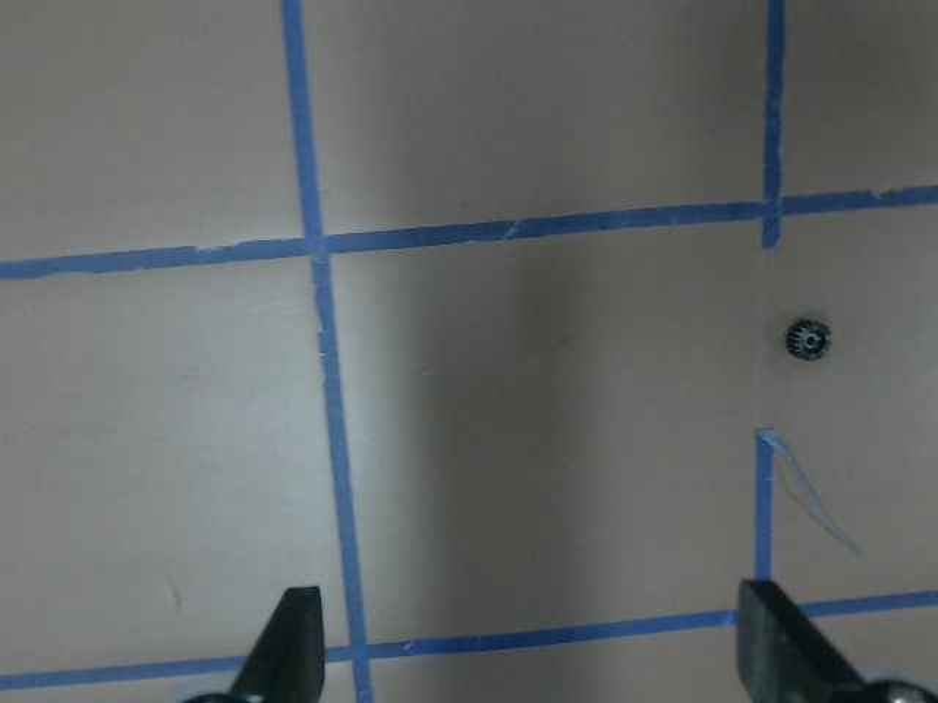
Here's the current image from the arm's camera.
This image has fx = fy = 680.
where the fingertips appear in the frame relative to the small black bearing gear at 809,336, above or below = Below.
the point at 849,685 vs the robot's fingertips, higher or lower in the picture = Lower.
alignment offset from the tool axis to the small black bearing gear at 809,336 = Right 17 centimetres, up 4 centimetres.
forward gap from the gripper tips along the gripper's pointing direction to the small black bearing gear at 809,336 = 22 centimetres.
